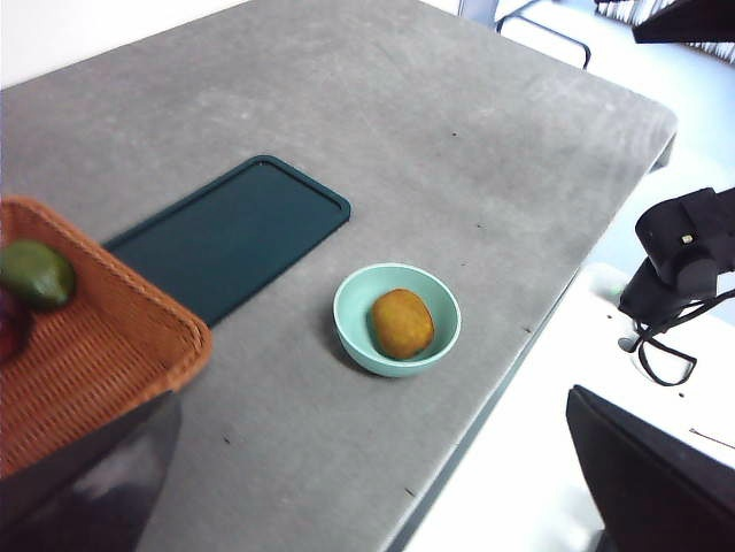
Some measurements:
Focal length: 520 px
If you want to line up with the rounded orange-brown fruit, is it a left or a right move? Tell me briefly.
Going by the photo, right.
Current distance from fingertips to the green fruit? Tell me briefly.
44.8 centimetres away.
Tell me whether the jaws would still fall short of the rounded orange-brown fruit once pushed 79 centimetres along their axis. True or false?
false
